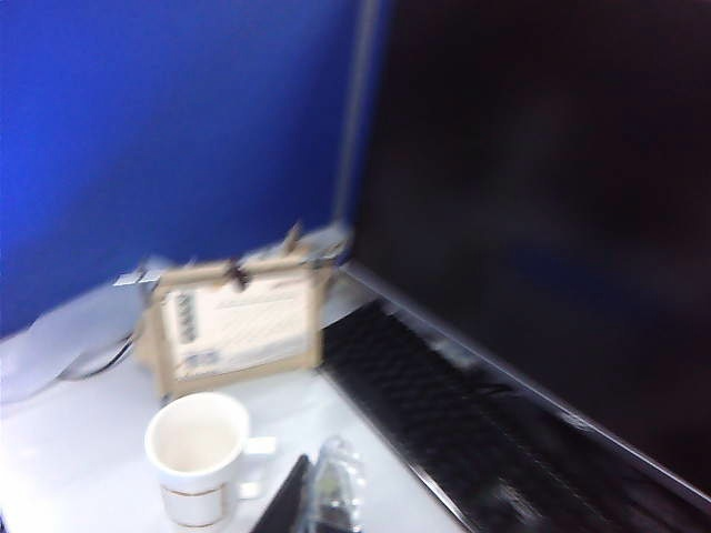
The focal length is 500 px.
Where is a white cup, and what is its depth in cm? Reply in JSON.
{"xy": [200, 453], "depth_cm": 47.4}
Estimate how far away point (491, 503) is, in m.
0.52
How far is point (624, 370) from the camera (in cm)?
44.6
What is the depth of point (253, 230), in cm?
83.3
